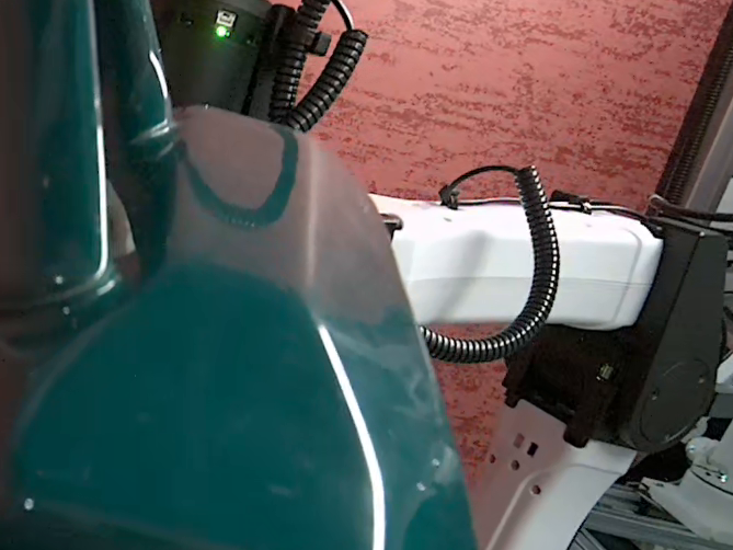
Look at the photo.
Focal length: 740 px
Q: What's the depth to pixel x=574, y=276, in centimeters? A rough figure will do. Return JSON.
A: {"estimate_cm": 45}
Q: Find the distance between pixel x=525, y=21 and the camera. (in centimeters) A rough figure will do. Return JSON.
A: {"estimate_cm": 80}
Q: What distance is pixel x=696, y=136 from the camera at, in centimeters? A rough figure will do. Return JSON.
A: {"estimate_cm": 87}
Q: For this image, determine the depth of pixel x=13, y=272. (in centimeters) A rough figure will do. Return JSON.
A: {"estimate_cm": 7}
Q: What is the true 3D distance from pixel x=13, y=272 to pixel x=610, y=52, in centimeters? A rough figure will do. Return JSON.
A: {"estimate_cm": 82}
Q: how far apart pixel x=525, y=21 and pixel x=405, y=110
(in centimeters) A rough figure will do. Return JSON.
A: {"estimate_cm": 13}
